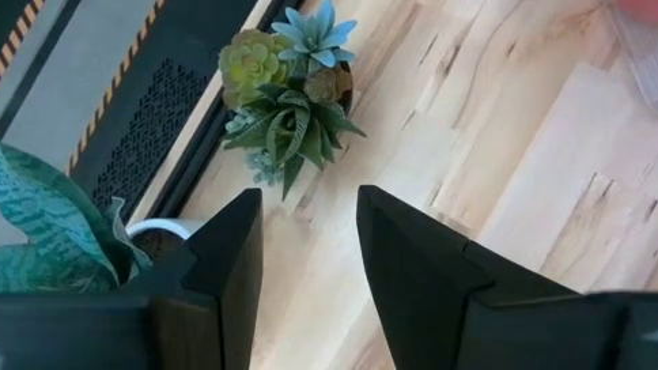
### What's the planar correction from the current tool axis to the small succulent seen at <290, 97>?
right 4 mm, down 23 mm

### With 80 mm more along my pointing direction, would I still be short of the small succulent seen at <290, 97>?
yes

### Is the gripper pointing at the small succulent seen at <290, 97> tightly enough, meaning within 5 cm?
yes

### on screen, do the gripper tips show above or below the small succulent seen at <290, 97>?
below

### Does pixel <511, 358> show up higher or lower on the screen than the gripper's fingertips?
lower

